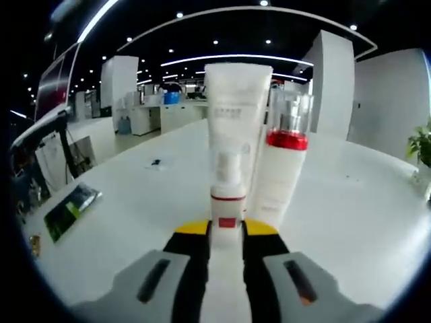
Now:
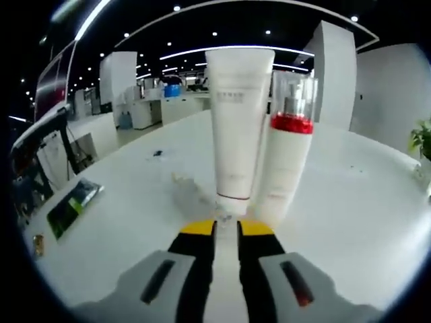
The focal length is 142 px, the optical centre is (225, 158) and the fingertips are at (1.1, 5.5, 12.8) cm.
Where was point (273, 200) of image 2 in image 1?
[267, 212]
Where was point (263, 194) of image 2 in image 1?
[257, 206]
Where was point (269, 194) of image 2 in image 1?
[262, 206]
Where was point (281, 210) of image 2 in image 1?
[275, 221]
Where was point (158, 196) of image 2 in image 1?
[155, 204]
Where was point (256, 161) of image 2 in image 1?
[251, 174]
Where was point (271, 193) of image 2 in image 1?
[265, 205]
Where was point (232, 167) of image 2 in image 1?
[228, 179]
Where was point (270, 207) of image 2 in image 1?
[264, 218]
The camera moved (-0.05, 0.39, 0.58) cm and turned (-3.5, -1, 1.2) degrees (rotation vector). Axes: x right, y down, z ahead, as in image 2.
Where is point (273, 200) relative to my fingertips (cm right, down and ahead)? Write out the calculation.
Same point in image 1: (267, 212)
Lens distortion: small
Corrected for the turn = (267, 212) rotated by (3.5, 1, -1.2) degrees = (270, 202)
Shift in x = 270 - 273 = -3 px, too small to triangulate
Depth by eye: about 13.6 cm
Right of the camera: about 5.0 cm
Down from the camera: about 4.4 cm
Offset = (right, down, depth) - fingertips = (5.0, 4.4, 13.6) - (1.1, 5.5, 12.8) = (3.9, -1.1, 0.8) cm
Between the fingers? maybe
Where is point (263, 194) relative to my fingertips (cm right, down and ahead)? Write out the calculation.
Same point in image 1: (257, 206)
Lens distortion: small
Corrected for the turn = (257, 206) rotated by (3.5, 1, -1.2) degrees = (260, 196)
Shift in x = 260 - 263 = -3 px, too small to triangulate
Depth by eye: about 13.9 cm
Right of the camera: about 4.0 cm
Down from the camera: about 3.8 cm
Offset = (right, down, depth) - fingertips = (4.0, 3.8, 13.9) - (1.1, 5.5, 12.8) = (2.9, -1.7, 1.1) cm
Between the fingers? maybe
